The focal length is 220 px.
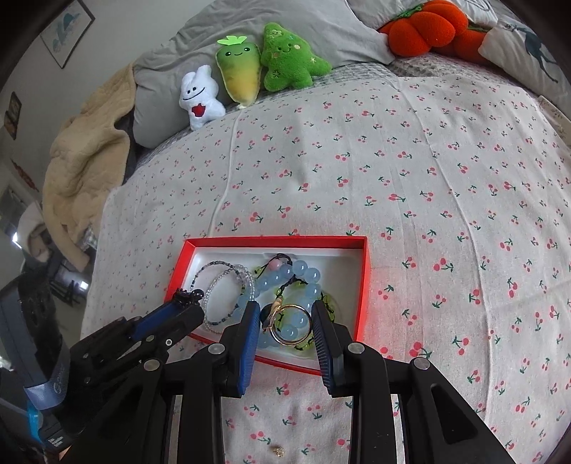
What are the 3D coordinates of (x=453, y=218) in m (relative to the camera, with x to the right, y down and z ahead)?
(0.160, -0.032, 0.166)

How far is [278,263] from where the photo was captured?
0.172 meters

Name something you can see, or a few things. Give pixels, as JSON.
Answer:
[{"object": "gold ring", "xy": [291, 325]}]

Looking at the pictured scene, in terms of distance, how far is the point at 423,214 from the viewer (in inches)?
7.11

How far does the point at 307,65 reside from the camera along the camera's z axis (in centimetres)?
36.9

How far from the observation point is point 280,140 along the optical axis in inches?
11.64

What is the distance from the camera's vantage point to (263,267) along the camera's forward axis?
0.181m

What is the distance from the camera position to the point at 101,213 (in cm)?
60.2

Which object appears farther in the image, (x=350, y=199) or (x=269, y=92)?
(x=269, y=92)

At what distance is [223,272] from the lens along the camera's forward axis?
195mm

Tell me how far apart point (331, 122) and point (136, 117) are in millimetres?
726

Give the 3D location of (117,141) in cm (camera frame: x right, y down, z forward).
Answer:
(-63.8, -41.3, 56.6)

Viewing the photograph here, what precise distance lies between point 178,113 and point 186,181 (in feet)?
1.230

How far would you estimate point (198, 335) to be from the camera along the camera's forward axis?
0.168 meters

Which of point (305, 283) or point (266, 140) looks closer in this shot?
point (305, 283)

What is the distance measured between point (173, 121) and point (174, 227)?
487 millimetres

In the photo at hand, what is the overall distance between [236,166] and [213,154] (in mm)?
69

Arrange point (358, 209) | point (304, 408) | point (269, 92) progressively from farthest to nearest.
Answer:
point (269, 92) → point (358, 209) → point (304, 408)
